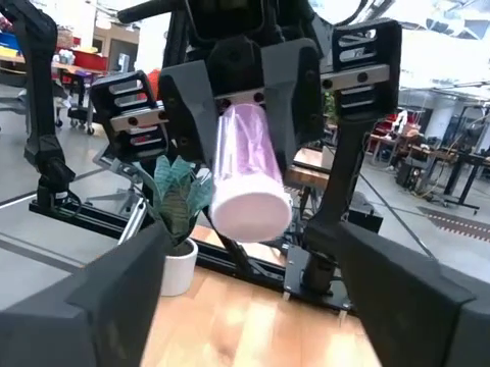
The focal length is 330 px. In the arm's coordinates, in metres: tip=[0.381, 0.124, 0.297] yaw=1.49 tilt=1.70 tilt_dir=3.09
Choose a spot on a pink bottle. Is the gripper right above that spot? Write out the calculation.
Pink bottle: at (247, 173)
Going straight down, the gripper lands at: (257, 236)
Gap right in the image ≈ -0.007 m
Gap up in the image ≈ 0.010 m
Image right, in the arm's axes = (cos(yaw), sin(yaw)) = (cos(1.49), sin(1.49)) = (0.081, 0.997)
Image up, in the arm's axes = (-sin(yaw), cos(yaw)) = (-0.997, 0.081)
Move = gap right · image right + gap up · image up = -0.007 · (0.081, 0.997) + 0.010 · (-0.997, 0.081) = (-0.011, -0.006) m
New position = tip + move = (0.381, 0.124) + (-0.011, -0.006) = (0.370, 0.118) m
Length of the move = √((-0.011)² + (-0.006)²) = 0.013 m
Lined up (within 0.02 m)? 0.013 < 0.02, so yes
